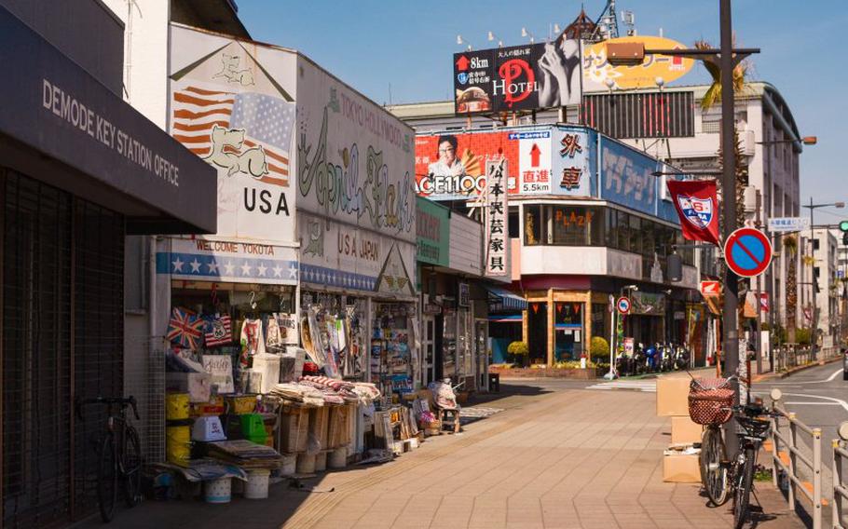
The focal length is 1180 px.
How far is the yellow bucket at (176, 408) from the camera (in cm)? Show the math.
Edge pixels: (178, 393), (178, 420)
Physical span ≈ 32.0 cm
Span in pixels = 420 - 393 = 27 px
Depth = focal length * physical span / span in pixels = 1180 * 32.0 / 27 = 1398.5 cm
